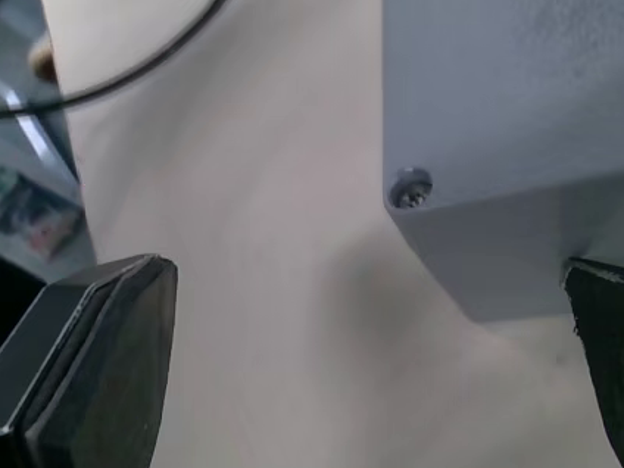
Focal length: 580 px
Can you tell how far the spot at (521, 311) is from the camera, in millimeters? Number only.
117
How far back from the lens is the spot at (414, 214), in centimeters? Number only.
8.9
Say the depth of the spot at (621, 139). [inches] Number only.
3.1
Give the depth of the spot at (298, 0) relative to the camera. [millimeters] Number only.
210
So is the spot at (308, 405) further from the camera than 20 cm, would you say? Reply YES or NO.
NO
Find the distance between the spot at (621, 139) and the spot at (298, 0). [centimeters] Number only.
15.7
